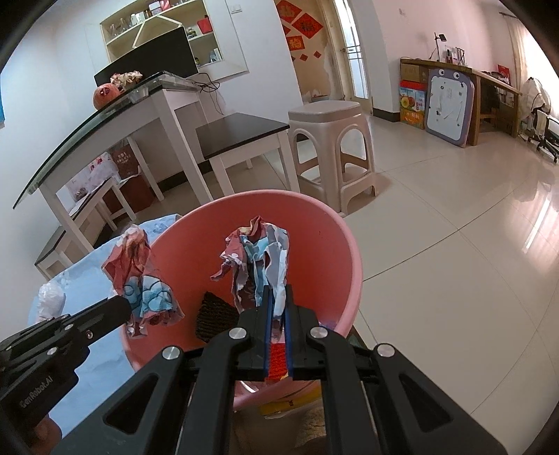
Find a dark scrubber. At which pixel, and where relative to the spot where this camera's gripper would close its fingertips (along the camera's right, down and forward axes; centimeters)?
[213, 315], offset (-8.9, 6.9, 14.3)

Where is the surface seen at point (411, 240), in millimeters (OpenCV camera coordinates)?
(558, 11, 780)

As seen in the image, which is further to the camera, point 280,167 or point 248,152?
point 280,167

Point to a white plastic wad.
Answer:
(50, 300)

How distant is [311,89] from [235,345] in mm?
3267

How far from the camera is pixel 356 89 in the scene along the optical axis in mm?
2363

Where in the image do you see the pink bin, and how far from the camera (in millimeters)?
(342,240), 169 millimeters

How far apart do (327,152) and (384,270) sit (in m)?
0.501

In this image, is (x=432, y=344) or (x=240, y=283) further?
(x=432, y=344)

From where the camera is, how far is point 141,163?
1.408m

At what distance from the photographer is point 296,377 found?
0.220 feet

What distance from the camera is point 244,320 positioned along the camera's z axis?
3.53 inches

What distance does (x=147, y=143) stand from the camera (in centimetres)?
145.0

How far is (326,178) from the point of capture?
2.811 ft

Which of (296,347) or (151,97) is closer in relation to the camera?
(296,347)

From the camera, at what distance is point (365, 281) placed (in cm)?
71.5

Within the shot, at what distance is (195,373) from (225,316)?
0.229 meters

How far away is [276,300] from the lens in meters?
0.103

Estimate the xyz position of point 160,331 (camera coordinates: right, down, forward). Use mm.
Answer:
(-123, 98, 187)

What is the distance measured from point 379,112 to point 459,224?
184.8 cm
